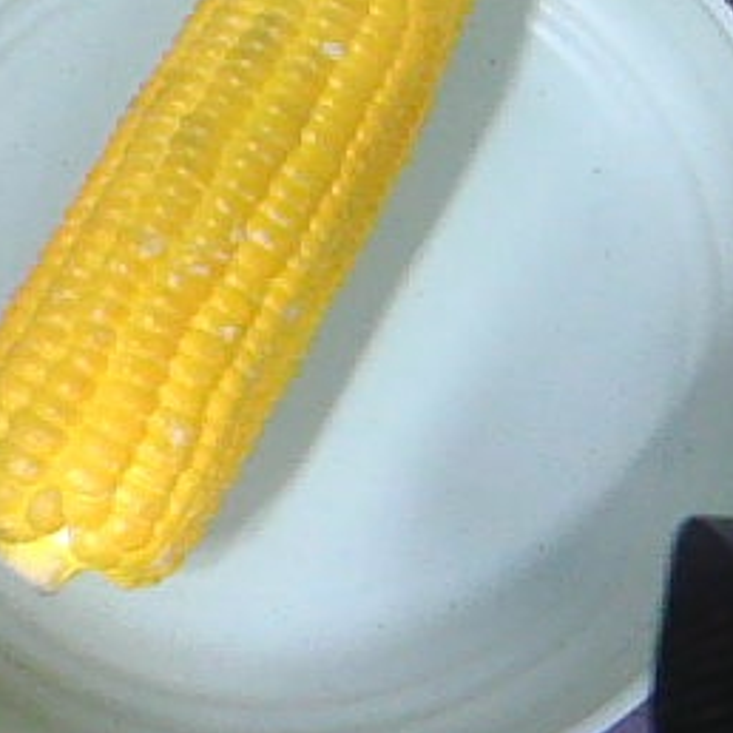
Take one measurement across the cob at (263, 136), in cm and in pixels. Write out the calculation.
True span ≈ 4.5 cm
Opposite edges: (152, 74), (383, 203)
Span in pixels = √((383 − 152)² + (203 − 74)²) = 265 px
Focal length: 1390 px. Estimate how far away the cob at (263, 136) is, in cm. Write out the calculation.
Depth = focal length × true span / span in pixels = 1390 × 4.5 / 265 = 23.6 cm
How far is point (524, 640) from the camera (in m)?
0.240
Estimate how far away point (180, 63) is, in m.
0.237
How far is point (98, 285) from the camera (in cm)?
22.0
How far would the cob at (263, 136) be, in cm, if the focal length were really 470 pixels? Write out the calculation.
Depth = focal length × true span / span in pixels = 470 × 4.5 / 265 = 8.0 cm
